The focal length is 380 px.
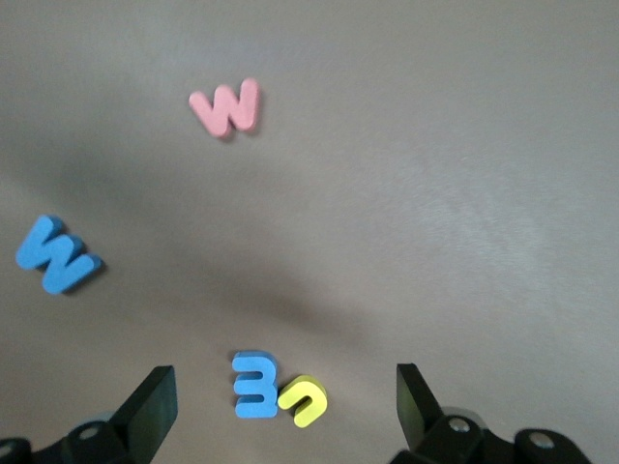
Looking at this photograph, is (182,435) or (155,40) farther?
(182,435)

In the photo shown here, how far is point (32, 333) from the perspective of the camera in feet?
0.704

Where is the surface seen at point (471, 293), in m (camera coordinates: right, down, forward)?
(0.089, 0.033, 0.208)

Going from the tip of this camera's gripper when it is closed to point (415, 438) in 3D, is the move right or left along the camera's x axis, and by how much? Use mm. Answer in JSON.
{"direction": "right", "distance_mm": 44}

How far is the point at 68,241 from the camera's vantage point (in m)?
0.200

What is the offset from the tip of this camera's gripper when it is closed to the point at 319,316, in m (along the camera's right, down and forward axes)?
(0.015, -0.013, 0.047)

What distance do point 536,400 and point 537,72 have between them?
0.183 metres

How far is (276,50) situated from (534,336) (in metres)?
0.212

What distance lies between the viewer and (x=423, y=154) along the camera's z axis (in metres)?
0.200

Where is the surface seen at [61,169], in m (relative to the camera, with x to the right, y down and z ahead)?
(-0.138, -0.035, 0.204)

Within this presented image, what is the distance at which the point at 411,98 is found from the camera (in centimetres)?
19.7

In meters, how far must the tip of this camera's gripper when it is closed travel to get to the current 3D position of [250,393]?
0.058

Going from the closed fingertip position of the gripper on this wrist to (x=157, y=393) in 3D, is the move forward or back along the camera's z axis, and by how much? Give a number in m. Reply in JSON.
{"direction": "back", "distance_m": 0.033}

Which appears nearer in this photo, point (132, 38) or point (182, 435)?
point (132, 38)

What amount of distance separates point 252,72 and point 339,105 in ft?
0.162

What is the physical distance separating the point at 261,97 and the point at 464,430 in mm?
174

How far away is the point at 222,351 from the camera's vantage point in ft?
0.701

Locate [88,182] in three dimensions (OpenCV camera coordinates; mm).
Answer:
(-123, -28, 205)

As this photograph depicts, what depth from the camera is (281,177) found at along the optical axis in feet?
0.666

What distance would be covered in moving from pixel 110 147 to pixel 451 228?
19.1 centimetres

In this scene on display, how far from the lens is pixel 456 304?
208 mm

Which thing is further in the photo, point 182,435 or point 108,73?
point 182,435

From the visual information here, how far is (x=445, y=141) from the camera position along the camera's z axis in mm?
199

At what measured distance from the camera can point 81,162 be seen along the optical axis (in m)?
0.204

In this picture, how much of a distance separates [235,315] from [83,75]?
154mm
